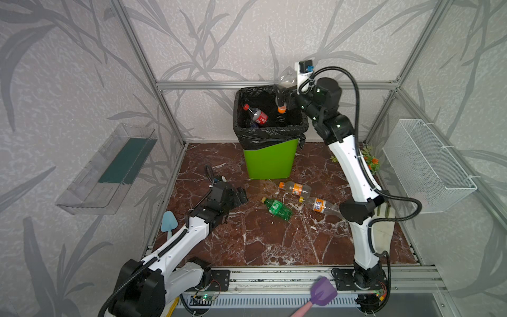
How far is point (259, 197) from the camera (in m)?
0.986
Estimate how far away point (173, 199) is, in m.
0.990
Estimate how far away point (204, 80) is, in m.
0.964
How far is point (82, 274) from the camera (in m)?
0.602
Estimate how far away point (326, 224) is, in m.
0.901
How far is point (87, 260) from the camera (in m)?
0.620
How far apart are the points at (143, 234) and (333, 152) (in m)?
0.907
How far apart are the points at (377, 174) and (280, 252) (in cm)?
72.5
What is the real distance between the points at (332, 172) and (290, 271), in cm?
55.8
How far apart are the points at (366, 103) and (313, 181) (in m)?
0.520
